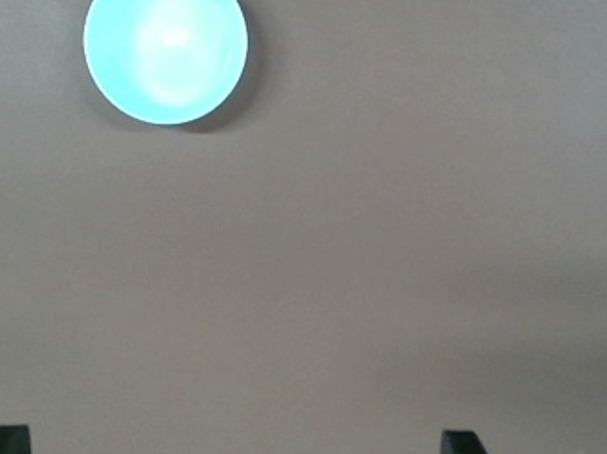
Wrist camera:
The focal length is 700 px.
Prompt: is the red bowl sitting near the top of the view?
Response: there's a bowl near the top, but it's light blue, not red.

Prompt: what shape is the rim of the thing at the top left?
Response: its rim is round.

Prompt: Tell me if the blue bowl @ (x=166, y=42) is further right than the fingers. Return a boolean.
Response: false

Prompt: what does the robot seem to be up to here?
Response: maybe reaching for a bowl

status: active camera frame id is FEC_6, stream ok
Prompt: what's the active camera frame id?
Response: FEC_6

